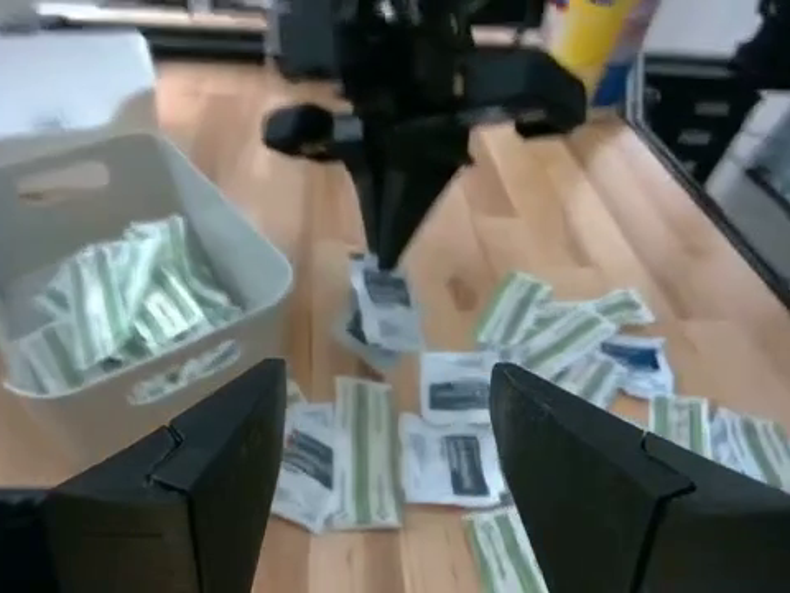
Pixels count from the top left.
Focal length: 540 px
Tapping the white bin at column 18, row 233 on its left edge sends it which way, away from the centre or toward the centre of the image?
Answer: toward the centre
To move the white bin at column 18, row 233 farther from the middle of the picture, which way would it have to go, right or left?
Answer: left
